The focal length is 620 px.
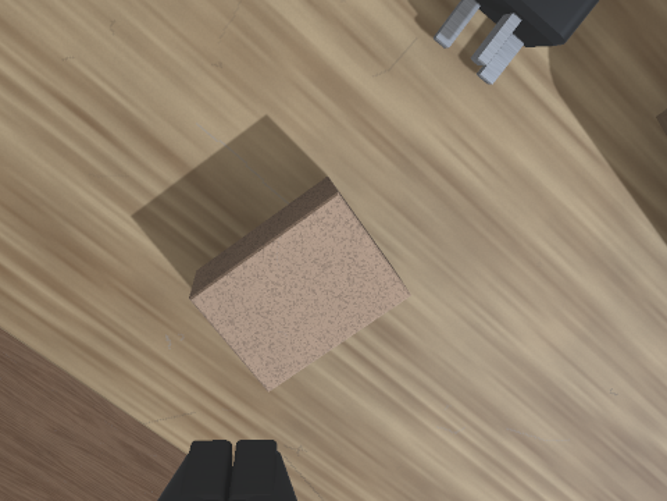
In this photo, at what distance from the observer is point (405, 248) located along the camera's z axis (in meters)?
0.26

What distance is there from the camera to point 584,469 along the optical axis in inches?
12.12

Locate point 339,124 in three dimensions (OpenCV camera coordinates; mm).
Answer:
(2, -49, 244)

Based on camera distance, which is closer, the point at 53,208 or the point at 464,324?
the point at 53,208

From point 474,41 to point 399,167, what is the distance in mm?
55

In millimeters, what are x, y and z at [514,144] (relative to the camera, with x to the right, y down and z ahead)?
(73, -43, 255)

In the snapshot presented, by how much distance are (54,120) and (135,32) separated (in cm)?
4.6

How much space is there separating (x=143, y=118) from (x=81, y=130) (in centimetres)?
2.4

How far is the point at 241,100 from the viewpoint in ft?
0.78

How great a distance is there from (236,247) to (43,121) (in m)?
0.09

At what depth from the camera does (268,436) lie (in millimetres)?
282

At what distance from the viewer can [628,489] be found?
314 mm

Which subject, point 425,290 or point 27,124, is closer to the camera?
point 27,124

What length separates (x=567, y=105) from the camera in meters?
0.25

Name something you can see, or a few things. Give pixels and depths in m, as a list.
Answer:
- box (296,285): 0.227 m

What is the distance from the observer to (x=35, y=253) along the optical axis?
0.24 meters

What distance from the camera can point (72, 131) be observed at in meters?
0.23
